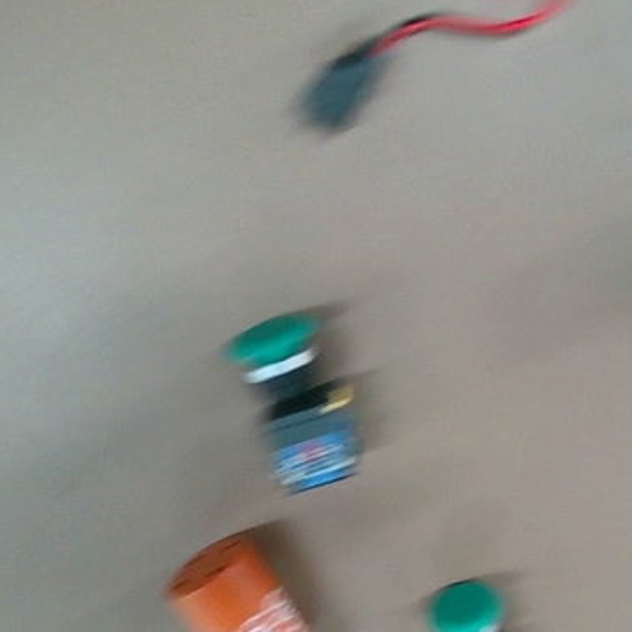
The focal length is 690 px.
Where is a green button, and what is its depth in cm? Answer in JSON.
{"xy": [469, 607], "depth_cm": 36.6}
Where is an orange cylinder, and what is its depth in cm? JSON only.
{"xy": [226, 591], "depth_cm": 33.7}
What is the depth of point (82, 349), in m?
0.327
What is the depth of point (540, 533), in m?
0.377
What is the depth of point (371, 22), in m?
0.285
